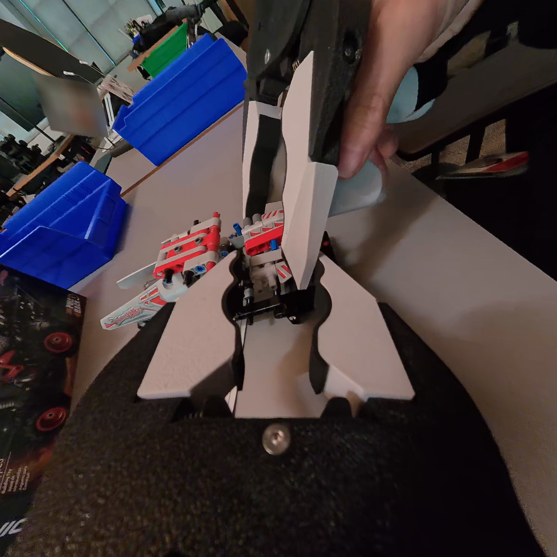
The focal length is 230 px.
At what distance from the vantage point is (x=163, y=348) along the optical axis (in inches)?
2.94

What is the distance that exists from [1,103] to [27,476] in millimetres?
5419

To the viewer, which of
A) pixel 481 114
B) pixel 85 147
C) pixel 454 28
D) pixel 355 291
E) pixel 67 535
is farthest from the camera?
pixel 85 147

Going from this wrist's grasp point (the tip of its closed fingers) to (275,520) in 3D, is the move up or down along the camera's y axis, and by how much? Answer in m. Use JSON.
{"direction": "down", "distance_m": 0.056}

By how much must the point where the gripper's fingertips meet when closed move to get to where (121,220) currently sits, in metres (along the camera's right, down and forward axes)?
(-0.321, -0.104, 0.323)

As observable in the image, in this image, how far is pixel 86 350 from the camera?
1.017ft

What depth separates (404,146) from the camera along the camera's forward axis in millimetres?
289

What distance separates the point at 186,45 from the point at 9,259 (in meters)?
1.290

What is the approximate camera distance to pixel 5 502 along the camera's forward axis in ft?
0.618

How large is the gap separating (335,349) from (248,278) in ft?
0.263

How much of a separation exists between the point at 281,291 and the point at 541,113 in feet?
1.326

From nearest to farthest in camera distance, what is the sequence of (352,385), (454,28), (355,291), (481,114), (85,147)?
(352,385)
(355,291)
(454,28)
(481,114)
(85,147)

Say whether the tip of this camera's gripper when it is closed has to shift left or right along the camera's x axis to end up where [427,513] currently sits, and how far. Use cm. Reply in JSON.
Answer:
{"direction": "right", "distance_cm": 2.6}

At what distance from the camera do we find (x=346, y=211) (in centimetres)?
12.7

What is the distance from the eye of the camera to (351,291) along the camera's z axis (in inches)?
3.98

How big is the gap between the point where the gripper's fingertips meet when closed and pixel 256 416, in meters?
0.117

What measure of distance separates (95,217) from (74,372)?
259 millimetres

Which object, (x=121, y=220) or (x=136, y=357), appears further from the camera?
(x=121, y=220)

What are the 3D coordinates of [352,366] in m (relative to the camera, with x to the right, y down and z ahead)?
(0.022, 0.026, 0.070)

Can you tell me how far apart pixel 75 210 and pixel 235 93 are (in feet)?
1.408

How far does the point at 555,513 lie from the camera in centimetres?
9.6

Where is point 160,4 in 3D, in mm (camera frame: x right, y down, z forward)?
(-1360, -3172, 2702)

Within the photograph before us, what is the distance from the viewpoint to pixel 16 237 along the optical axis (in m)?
0.523

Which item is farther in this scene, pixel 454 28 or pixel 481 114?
pixel 481 114

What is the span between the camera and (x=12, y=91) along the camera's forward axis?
125.66 inches

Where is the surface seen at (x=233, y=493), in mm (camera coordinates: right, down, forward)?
(-8, 39, 43)
